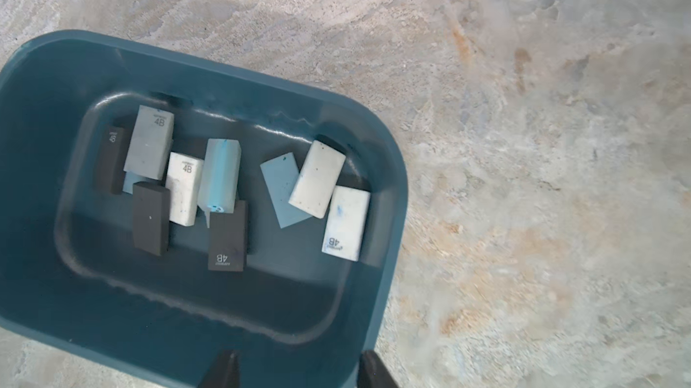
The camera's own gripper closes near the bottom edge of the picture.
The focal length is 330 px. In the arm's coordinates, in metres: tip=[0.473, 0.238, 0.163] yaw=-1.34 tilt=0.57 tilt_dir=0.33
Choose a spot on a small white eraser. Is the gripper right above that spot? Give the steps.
Small white eraser: at (323, 165)
Going straight down, the gripper lands at: (314, 279)
Offset right in the image: about 0.006 m
Offset up in the image: about 0.074 m
Image right, in the arm's axes = (cos(yaw), sin(yaw)) = (cos(-1.34), sin(-1.34)) = (0.229, -0.973)
Image up, in the arm's axes = (-sin(yaw), cos(yaw)) = (0.973, 0.229)
Move = offset right * image right + offset up * image up = 0.006 * (0.229, -0.973) + 0.074 * (0.973, 0.229) = (0.073, 0.011) m
New position = tip + move = (0.473, 0.238) + (0.073, 0.011) = (0.546, 0.249) m
Distance to move = sqrt(0.073^2 + 0.011^2) = 0.074 m
Lined up (within 0.02 m)? 0.074 >= 0.02, so no
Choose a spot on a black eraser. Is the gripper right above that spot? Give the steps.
Black eraser: at (228, 224)
Going straight down, the gripper lands at: (314, 279)
Offset right in the image: about -0.057 m
Offset up in the image: about 0.036 m
Image right, in the arm's axes = (cos(yaw), sin(yaw)) = (cos(-1.34), sin(-1.34)) = (0.229, -0.973)
Image up, in the arm's axes = (-sin(yaw), cos(yaw)) = (0.973, 0.229)
Move = offset right * image right + offset up * image up = -0.057 * (0.229, -0.973) + 0.036 * (0.973, 0.229) = (0.022, 0.064) m
New position = tip + move = (0.473, 0.238) + (0.022, 0.064) = (0.495, 0.302) m
Distance to move = sqrt(0.022^2 + 0.064^2) = 0.068 m
Lined up (within 0.02 m)? 0.068 >= 0.02, so no
